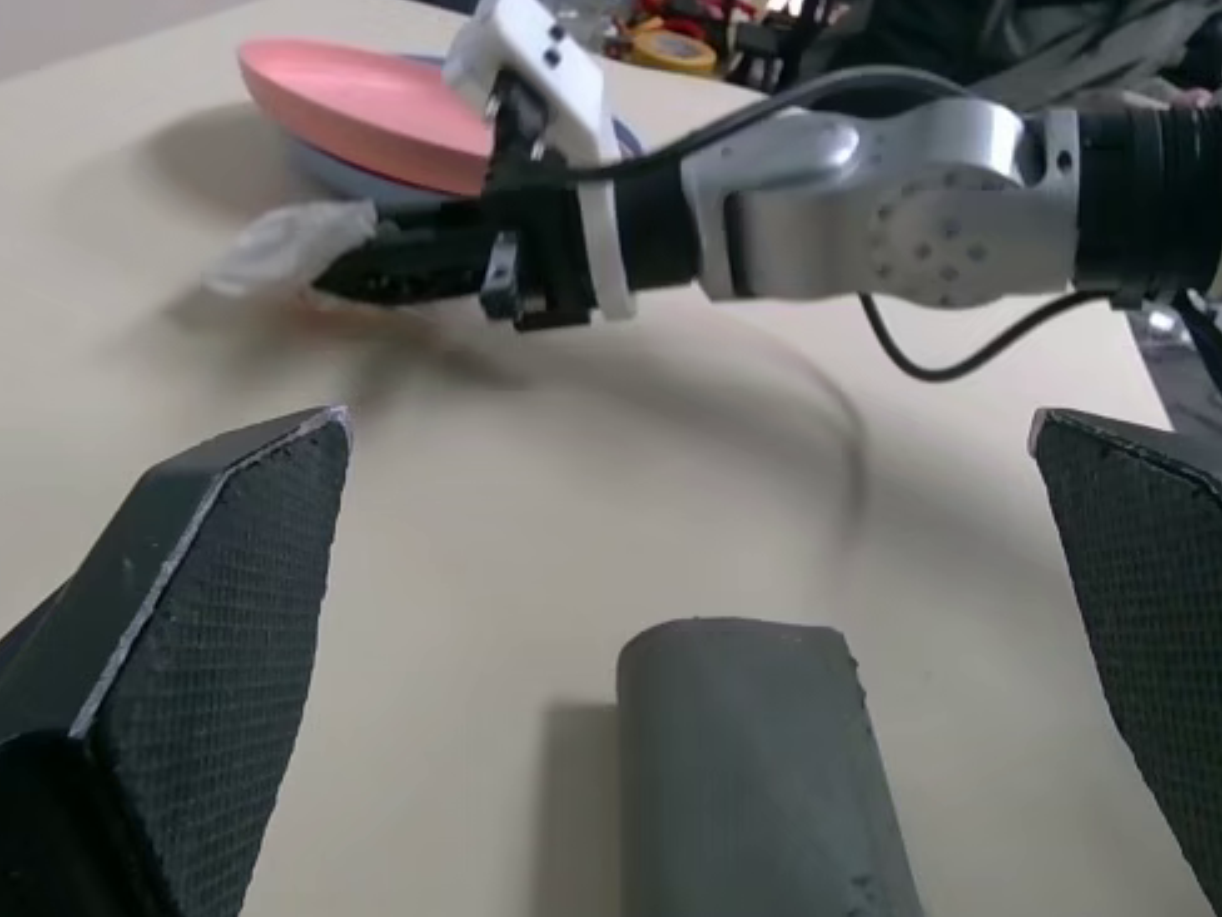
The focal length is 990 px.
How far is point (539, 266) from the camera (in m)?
0.34
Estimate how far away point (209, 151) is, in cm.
47.0
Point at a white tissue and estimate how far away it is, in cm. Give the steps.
Position in the image: (286, 249)
Opposite edges: (225, 295), (351, 200)
Size in pixels = sqrt((351 - 225)^2 + (295 - 200)^2) = 158 px
Physical size ≈ 5.5 cm
Depth = focal length * physical size / size in pixels = 990 * 5.5 / 158 = 34.5 cm
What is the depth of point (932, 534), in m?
0.33
